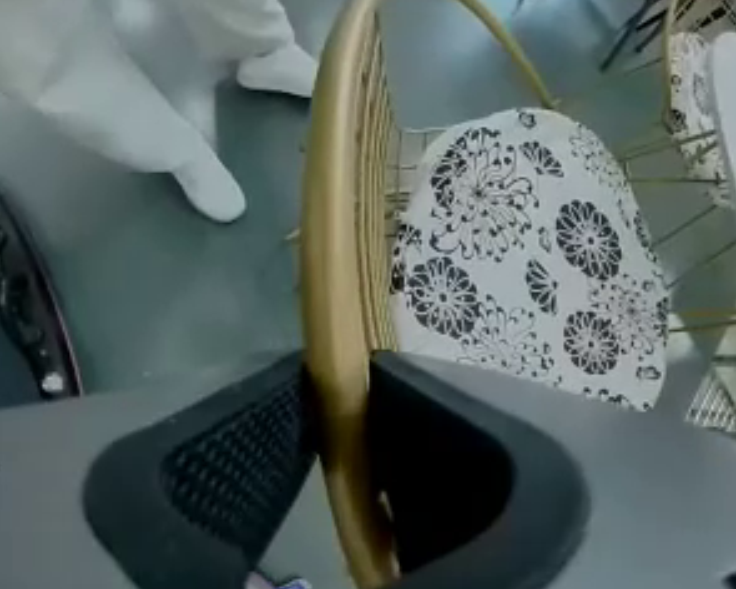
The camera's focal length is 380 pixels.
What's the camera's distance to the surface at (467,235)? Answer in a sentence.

Measured from the camera, the surface at (467,235) is 39.4 centimeters away.

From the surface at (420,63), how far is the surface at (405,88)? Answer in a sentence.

Taking depth into account, the surface at (420,63) and the surface at (405,88) are 11.2 centimeters apart.

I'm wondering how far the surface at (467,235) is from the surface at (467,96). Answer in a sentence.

A straight line from the surface at (467,96) to the surface at (467,235) would be 85.7 centimeters long.

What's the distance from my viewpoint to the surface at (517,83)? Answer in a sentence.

The surface at (517,83) appears at a camera distance of 106.3 centimeters.

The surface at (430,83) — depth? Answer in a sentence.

The surface at (430,83) has a depth from the camera of 100.5 centimeters.

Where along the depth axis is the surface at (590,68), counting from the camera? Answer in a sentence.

Measured from the camera, the surface at (590,68) is 112.2 centimeters away.

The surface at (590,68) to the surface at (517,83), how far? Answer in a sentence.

The distance from the surface at (590,68) to the surface at (517,83) is 37.1 centimeters.

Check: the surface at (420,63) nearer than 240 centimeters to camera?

yes

